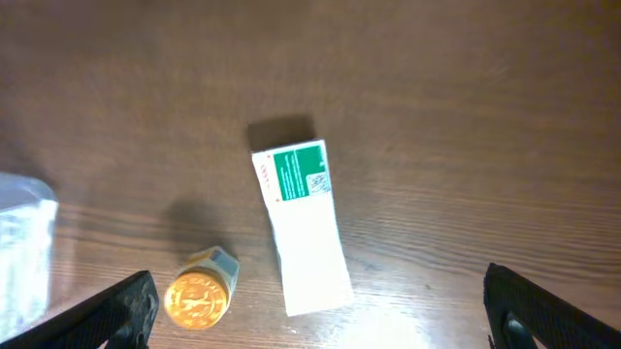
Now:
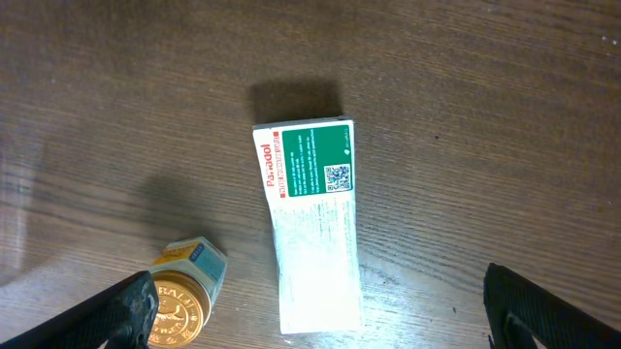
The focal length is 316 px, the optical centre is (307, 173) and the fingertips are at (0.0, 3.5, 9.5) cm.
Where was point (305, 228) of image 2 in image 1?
[297, 222]
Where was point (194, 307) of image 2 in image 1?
[219, 292]
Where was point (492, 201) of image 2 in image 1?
[440, 193]
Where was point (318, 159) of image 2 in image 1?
[301, 171]
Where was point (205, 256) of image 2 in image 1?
[221, 258]
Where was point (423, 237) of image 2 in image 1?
[391, 227]
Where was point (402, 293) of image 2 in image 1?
[382, 277]
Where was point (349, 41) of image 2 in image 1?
[315, 87]
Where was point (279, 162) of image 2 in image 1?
[273, 176]
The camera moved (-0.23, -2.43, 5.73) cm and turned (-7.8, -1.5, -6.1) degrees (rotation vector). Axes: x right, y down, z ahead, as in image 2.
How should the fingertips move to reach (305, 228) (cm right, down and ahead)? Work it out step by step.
Same point in image 1: (297, 222)
Lens distortion: small
Corrected for the turn = (297, 222) rotated by (7.8, 1.5, 6.1) degrees = (303, 178)
Disparity in y = 178 - 228 = -50 px
Pixels from centre = 178 - 173 = 5 px
Depth = (focal length * move down - pixels from centre * move ahead) / disparity = (316 * (-2.43) - 5 * 5.73) / (-50) = (-767.88 - 28.65) / (-50) = -796.53 / (-50) = 15.9 cm
Right of the camera = (x - centre x) * depth / focal length = (305 - 307) * 15.9 / 316 = -0.1 cm
Down from the camera = (y - centre y) * depth / focal length = (228 - 173) * 15.9 / 316 = 2.8 cm
From the fingertips = (right, down, depth) - fingertips = (-0.1, 2.8, 15.9) - (0.0, 3.5, 9.5) = (-0.1, -0.7, 6.4) cm
Is that point where the fingertips would close? no
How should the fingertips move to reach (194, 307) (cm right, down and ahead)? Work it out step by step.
Same point in image 1: (219, 292)
Lens distortion: small
Corrected for the turn = (219, 292) rotated by (7.8, 1.5, 6.1) degrees = (222, 235)
Disparity in y = 235 - 307 = -72 px
Pixels from centre = 235 - 173 = 62 px
Depth = (focal length * move down - pixels from centre * move ahead) / disparity = (316 * (-2.43) - 62 * 5.73) / (-72) = (-767.88 - 355.26) / (-72) = -1123.14 / (-72) = 15.6 cm
Right of the camera = (x - centre x) * depth / focal length = (194 - 307) * 15.6 / 316 = -5.6 cm
Down from the camera = (y - centre y) * depth / focal length = (307 - 173) * 15.6 / 316 = 6.6 cm
From the fingertips = (right, down, depth) - fingertips = (-5.6, 6.6, 15.6) - (0.0, 3.5, 9.5) = (-5.6, 3.1, 6.1) cm
Is that point where the fingertips would close? no
